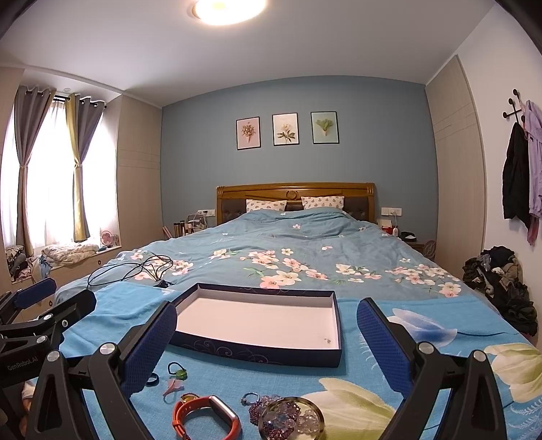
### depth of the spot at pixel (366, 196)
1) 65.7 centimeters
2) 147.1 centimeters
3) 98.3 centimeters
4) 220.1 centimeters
4

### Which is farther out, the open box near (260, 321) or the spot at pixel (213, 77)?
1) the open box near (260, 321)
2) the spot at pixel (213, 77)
2

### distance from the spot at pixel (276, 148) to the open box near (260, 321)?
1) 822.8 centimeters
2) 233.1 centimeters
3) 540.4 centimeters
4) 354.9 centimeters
2

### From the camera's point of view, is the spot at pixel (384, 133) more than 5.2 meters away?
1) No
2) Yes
1

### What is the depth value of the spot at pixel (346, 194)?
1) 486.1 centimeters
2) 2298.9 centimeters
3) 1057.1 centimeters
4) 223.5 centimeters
4

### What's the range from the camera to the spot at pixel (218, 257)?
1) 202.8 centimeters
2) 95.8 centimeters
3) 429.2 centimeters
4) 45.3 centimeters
2

